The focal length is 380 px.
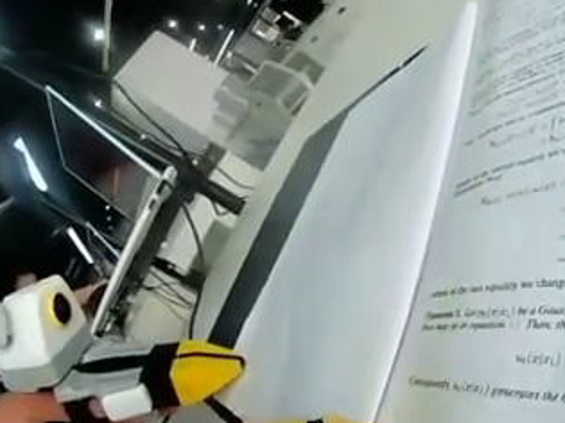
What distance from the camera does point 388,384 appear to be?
0.355 feet

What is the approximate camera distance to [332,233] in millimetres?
228

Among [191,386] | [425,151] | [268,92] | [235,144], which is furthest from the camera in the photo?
[235,144]

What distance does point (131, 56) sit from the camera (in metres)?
4.406

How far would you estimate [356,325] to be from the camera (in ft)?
0.481

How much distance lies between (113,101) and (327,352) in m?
5.040

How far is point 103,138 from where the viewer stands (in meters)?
0.510

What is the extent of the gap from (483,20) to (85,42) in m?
4.375

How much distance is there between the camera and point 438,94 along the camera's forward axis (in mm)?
200

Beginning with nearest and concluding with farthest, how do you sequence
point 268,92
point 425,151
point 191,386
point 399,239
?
point 399,239 < point 425,151 < point 191,386 < point 268,92

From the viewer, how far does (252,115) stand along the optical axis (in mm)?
3847

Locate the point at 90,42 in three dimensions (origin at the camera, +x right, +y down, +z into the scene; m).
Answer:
(-2.136, -1.940, 3.545)

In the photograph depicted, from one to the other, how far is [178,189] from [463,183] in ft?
1.650

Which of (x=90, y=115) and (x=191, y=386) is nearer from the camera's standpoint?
(x=191, y=386)

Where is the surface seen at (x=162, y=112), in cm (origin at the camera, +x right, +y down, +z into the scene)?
(-143.1, -120.9, 427.3)

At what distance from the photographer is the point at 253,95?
3.599 metres

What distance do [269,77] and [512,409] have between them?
11.237 ft

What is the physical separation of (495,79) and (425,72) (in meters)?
0.100

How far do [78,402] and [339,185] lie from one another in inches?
9.60

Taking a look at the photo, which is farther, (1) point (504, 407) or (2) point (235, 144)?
(2) point (235, 144)

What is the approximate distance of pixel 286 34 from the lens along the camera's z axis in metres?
4.562

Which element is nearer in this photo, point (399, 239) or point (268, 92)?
point (399, 239)

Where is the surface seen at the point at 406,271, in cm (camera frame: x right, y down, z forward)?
(4.6, 2.2, 13.6)
